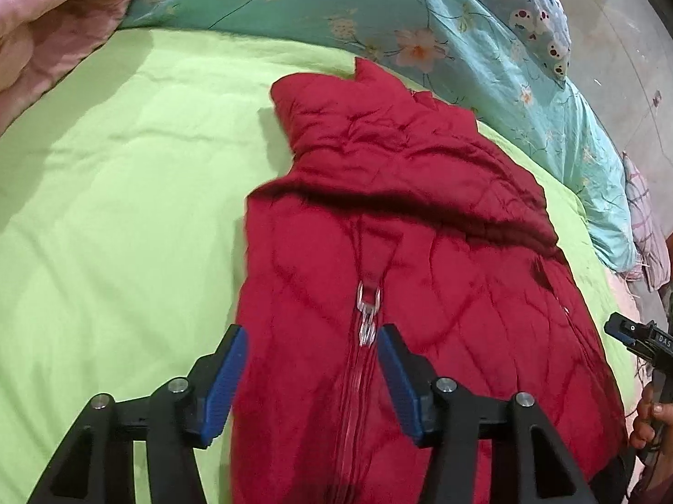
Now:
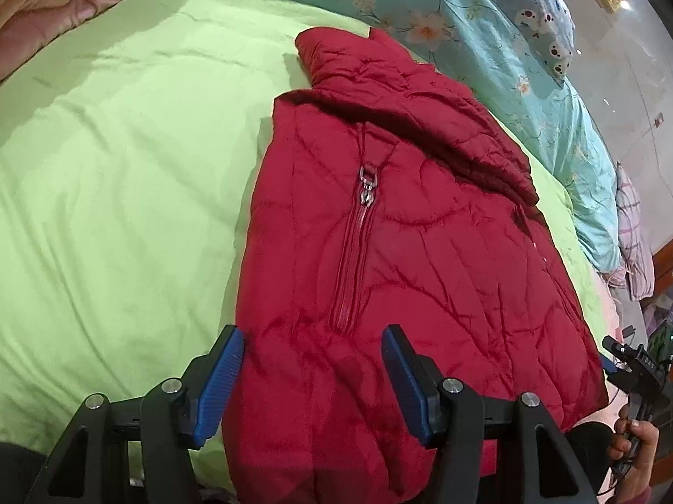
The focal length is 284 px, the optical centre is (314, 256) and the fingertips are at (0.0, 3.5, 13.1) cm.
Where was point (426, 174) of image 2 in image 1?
[437, 261]
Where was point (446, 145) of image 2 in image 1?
[459, 214]
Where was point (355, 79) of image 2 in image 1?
[343, 150]
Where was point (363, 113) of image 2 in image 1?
[356, 200]
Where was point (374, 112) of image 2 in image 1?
[369, 197]
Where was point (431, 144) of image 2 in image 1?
[440, 215]
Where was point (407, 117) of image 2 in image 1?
[411, 194]
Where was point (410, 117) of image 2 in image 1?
[415, 193]
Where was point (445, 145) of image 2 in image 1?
[457, 214]
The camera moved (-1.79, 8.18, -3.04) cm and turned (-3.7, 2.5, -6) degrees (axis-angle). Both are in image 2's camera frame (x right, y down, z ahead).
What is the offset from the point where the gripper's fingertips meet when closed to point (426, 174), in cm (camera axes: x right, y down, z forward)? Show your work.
Match in image 1: (437, 261)
Lens distortion: too large to triangulate
Depth by eye: about 26.0 cm
Right of the camera: about 11.3 cm
Down from the camera: about -8.2 cm
Offset = (right, down, depth) - fingertips = (11.3, -8.2, 26.0) - (0.0, 3.5, 13.1) = (11.3, -11.7, 12.9) cm
Would the fingertips close on that exact spot? no
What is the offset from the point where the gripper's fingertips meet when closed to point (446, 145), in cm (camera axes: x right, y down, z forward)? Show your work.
Match in image 1: (459, 214)
Lens distortion: too large to triangulate
Depth by eye: about 27.5 cm
Right of the camera: about 14.8 cm
Down from the camera: about -12.5 cm
Offset = (right, down, depth) - fingertips = (14.8, -12.5, 27.5) - (0.0, 3.5, 13.1) = (14.8, -16.0, 14.4) cm
Would the fingertips close on that exact spot? no
